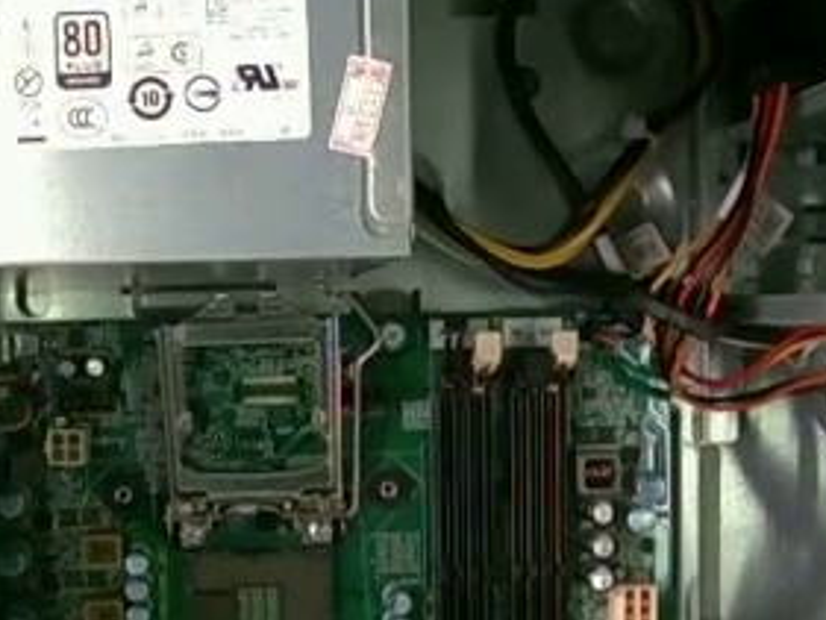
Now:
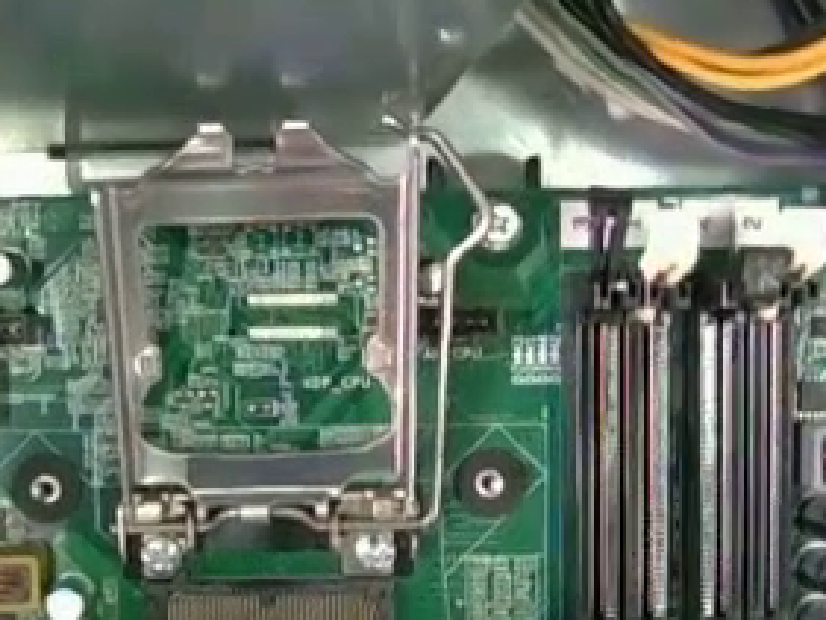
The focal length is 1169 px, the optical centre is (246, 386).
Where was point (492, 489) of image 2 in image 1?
[390, 492]
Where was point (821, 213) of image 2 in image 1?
[573, 333]
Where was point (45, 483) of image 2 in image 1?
[123, 491]
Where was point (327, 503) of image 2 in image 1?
[291, 502]
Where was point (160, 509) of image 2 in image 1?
[191, 507]
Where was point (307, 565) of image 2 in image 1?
[280, 539]
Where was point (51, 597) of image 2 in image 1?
[128, 559]
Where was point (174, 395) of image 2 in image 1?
[200, 438]
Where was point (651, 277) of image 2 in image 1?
[477, 370]
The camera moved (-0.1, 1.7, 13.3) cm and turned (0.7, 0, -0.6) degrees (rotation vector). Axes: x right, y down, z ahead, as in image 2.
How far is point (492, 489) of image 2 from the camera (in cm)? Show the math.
Match in image 1: (390, 492)
Lens distortion: small
Without the rotation = (390, 492) rotated by (-0.7, 0, 0.6) degrees = (389, 508)
Parallax in x = 389 - 492 = -103 px
Pixels from centre = 389 - 246 = 143 px
Depth = (focal length × move right - pixels from centre × move ahead) / parallax = (1169 × (-0.1) - 143 × 13.3) / (-103) = (-116.9 - 1901.9) / (-103) = -2018.8 / (-103) = 19.6 cm
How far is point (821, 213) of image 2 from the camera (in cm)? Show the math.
Match in image 1: (573, 333)
Lens distortion: small
Without the rotation = (573, 333) rotated by (-0.7, 0, 0.6) degrees = (573, 351)
Parallax in x = 573 - 821 = -248 px
Pixels from centre = 573 - 246 = 327 px
Depth = (focal length × move right - pixels from centre × move ahead) / parallax = (1169 × (-0.1) - 327 × 13.3) / (-248) = (-116.9 - 4349.1) / (-248) = -4466 / (-248) = 18.0 cm
